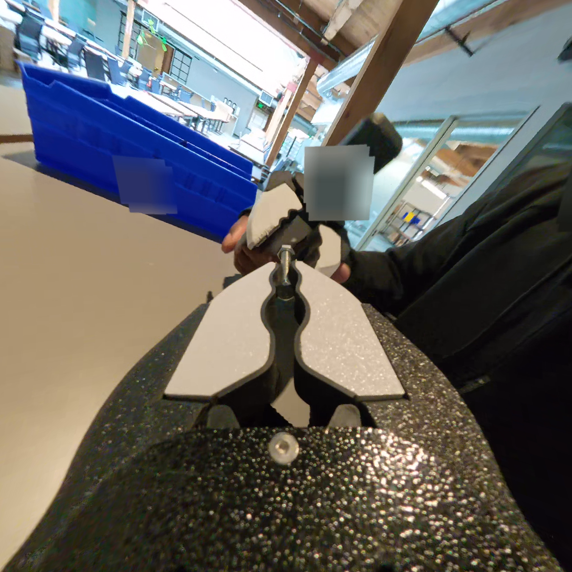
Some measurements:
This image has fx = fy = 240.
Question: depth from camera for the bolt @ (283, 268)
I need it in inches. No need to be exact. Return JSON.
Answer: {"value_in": 5}

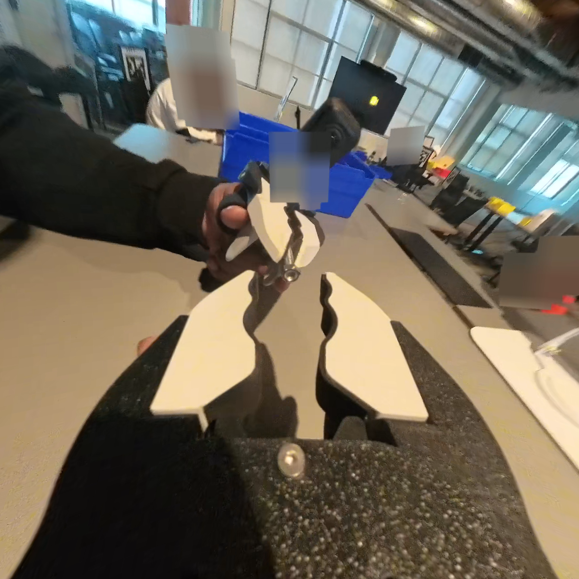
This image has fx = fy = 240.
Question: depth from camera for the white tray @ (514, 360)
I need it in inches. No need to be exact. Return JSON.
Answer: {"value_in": 13}

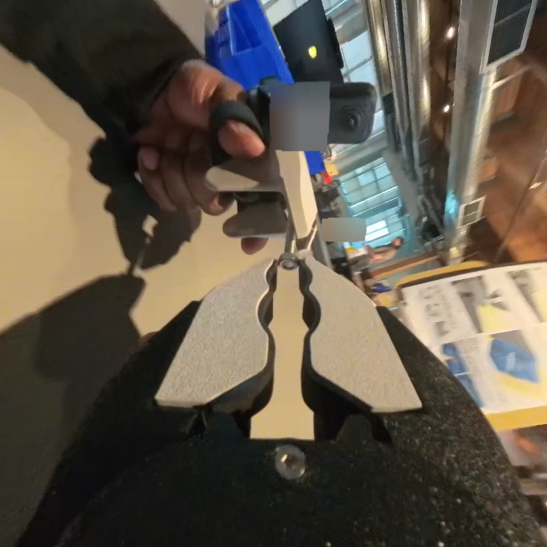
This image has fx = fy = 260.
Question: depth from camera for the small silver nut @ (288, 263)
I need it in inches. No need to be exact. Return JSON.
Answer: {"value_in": 5}

